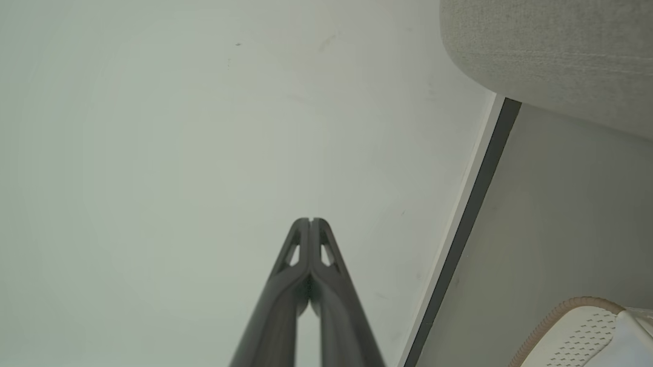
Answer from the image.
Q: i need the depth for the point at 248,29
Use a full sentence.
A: Measured from the camera, the point at 248,29 is 0.545 m away.
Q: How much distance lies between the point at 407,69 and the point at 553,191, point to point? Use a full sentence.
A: The segment joining the point at 407,69 and the point at 553,191 has a length of 0.360 m.
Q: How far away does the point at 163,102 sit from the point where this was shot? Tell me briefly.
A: The camera depth at the point at 163,102 is 0.578 m.
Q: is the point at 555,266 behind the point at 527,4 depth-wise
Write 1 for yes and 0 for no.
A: 1
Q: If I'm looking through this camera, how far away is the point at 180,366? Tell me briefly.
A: The camera depth at the point at 180,366 is 0.890 m.
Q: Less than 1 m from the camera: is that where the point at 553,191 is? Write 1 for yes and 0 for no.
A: 1
